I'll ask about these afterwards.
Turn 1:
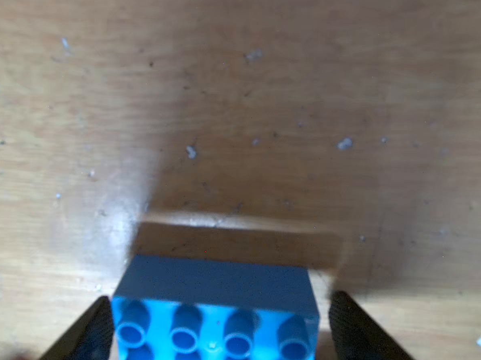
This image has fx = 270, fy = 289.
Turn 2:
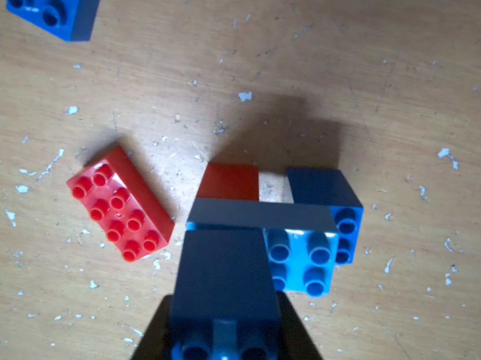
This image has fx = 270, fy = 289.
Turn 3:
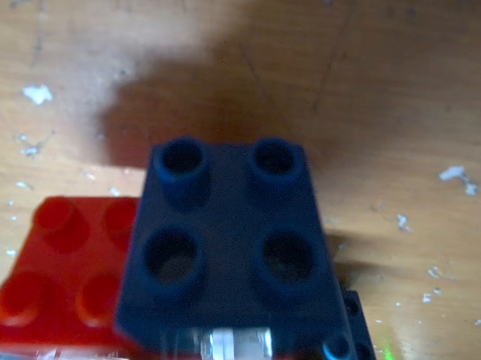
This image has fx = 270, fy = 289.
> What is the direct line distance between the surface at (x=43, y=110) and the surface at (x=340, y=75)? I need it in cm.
7.8 centimeters
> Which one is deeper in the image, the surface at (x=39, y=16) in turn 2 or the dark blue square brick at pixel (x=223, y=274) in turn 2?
the surface at (x=39, y=16) in turn 2
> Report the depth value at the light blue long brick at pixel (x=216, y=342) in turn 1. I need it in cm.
8.9 centimeters
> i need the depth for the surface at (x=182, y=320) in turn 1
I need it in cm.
8.3 centimeters
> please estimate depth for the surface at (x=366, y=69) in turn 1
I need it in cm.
7.6 centimeters
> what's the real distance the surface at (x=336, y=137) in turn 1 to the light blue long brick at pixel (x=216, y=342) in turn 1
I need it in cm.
7.0 centimeters
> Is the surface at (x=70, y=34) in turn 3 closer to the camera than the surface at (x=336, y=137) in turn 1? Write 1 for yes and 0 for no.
1
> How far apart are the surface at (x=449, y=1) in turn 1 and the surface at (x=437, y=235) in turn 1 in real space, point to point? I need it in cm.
6.5 centimeters
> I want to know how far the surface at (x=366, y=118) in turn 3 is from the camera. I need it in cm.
7.1 centimeters
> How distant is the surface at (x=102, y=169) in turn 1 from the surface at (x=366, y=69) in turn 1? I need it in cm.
8.5 centimeters
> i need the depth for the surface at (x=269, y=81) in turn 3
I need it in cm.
6.4 centimeters
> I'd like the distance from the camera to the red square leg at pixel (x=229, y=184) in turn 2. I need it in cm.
14.7 centimeters
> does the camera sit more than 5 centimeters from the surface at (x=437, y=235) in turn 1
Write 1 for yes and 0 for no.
1
